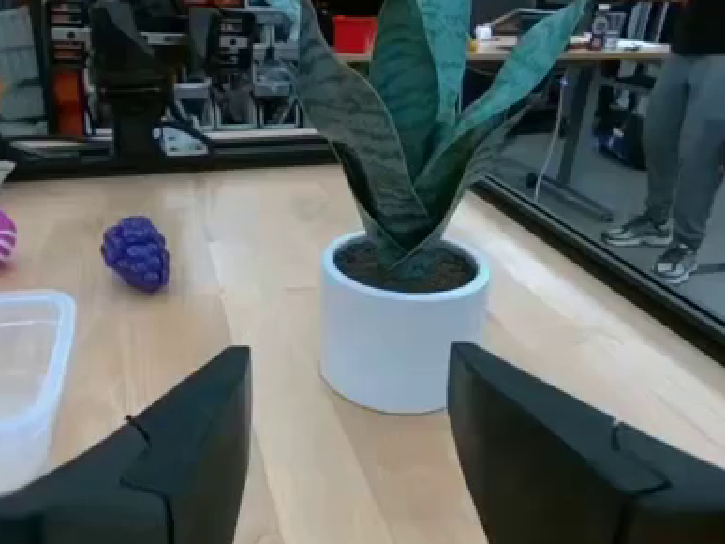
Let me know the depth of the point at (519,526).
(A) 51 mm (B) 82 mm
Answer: (B)
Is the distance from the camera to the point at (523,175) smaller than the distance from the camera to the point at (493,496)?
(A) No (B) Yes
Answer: (A)
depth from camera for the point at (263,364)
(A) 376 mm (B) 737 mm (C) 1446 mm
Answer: (A)
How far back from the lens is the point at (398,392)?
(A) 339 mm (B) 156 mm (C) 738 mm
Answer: (A)
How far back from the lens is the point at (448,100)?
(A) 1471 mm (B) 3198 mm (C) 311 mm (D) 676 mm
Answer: (C)
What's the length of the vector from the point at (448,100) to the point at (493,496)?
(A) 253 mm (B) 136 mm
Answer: (A)
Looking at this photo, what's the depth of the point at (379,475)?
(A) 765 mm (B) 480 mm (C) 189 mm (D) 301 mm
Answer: (D)
